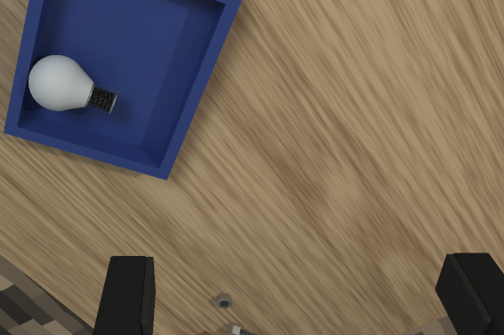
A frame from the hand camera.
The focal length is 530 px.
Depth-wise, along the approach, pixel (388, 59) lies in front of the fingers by 22.8 cm.
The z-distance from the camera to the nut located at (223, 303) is 47.7 cm.
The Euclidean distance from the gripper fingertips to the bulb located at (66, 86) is 22.5 cm.
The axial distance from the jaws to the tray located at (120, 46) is 22.7 cm.
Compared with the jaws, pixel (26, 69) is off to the left.
